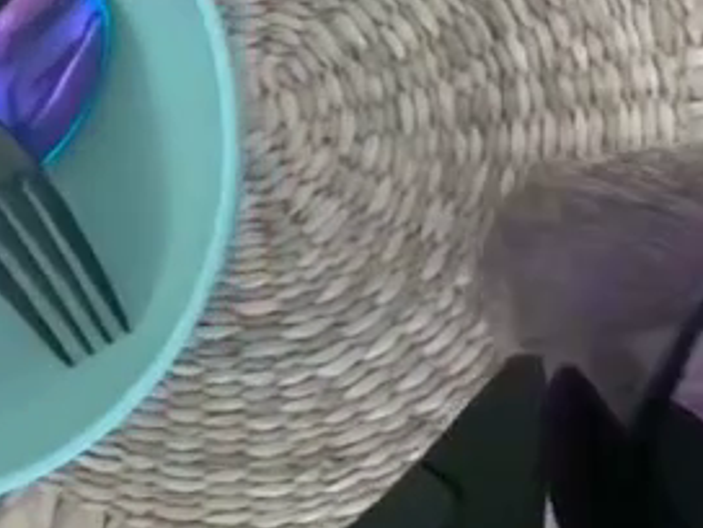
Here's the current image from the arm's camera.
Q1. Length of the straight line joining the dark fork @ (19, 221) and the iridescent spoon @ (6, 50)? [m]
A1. It comes to 0.041 meters.

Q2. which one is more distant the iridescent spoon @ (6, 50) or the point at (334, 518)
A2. Looks like the point at (334, 518).

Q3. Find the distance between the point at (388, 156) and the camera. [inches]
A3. That's 9.4 inches.

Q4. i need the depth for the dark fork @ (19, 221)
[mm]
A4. The dark fork @ (19, 221) sits about 215 millimeters away.

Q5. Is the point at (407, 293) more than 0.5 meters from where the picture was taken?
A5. No.

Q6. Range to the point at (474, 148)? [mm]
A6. Approximately 237 millimeters.

